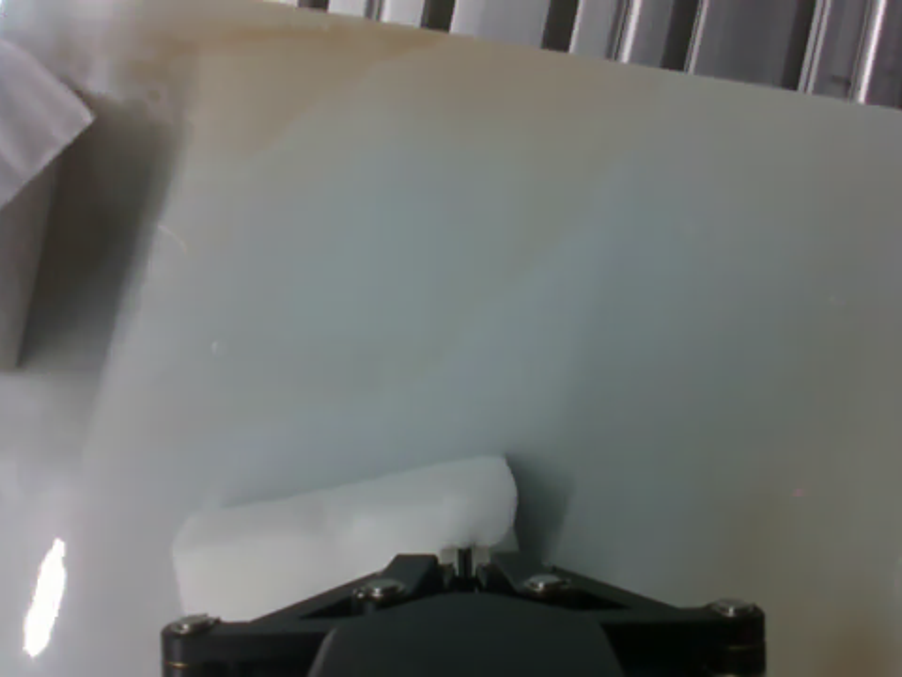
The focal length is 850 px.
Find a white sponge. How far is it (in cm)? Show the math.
Location: (267, 553)
Opposite edges: (176, 576), (515, 507)
Apparent span = √((515 - 176)² + (576 - 507)²) = 346 px
Actual span ≈ 11.1 cm
Distance = focal length · actual span / apparent span = 850 · 11.1 / 346 = 27.3 cm
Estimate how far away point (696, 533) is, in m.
0.284
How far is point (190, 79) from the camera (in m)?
0.272
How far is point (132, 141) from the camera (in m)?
0.272
